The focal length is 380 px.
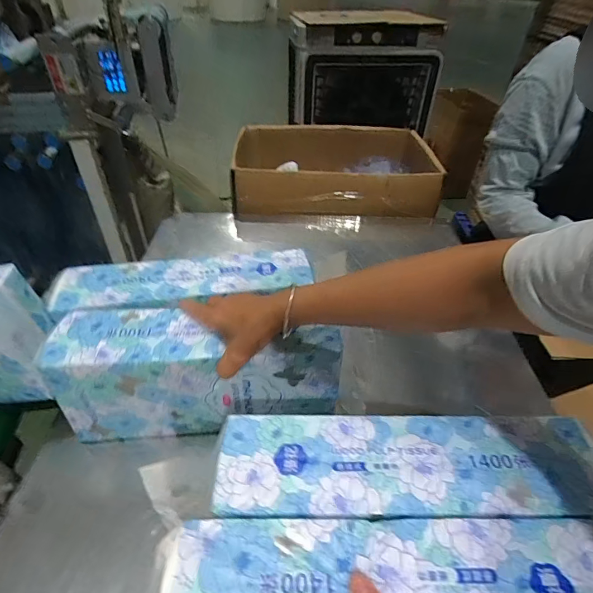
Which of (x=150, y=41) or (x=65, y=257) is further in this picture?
(x=65, y=257)

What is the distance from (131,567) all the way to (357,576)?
0.260 m

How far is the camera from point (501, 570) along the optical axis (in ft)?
0.925

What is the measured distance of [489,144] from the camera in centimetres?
80.5

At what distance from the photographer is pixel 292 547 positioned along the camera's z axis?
292 millimetres

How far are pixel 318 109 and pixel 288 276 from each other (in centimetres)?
157.3

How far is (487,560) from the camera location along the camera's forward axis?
0.285 m

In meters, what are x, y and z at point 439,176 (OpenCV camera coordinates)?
(0.364, -0.304, 0.972)

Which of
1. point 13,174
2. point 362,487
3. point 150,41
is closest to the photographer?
point 362,487

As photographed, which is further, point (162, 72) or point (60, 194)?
point (60, 194)

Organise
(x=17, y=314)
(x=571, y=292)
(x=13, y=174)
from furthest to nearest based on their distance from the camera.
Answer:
(x=13, y=174) → (x=17, y=314) → (x=571, y=292)

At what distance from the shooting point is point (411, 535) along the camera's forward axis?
0.985ft

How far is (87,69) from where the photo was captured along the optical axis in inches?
37.58

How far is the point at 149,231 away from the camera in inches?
62.09

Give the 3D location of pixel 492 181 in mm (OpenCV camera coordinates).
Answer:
(401, -235, 783)

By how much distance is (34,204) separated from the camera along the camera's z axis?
1.183 meters

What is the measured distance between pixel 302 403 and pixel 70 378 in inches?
10.80

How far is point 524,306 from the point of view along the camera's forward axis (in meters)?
0.298

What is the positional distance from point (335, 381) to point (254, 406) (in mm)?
109

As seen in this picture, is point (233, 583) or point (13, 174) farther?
point (13, 174)

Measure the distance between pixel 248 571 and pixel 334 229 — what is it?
0.800 metres

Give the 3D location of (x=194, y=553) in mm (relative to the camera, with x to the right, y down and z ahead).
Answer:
(-76, 191, 285)

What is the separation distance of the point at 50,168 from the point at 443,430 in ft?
3.950
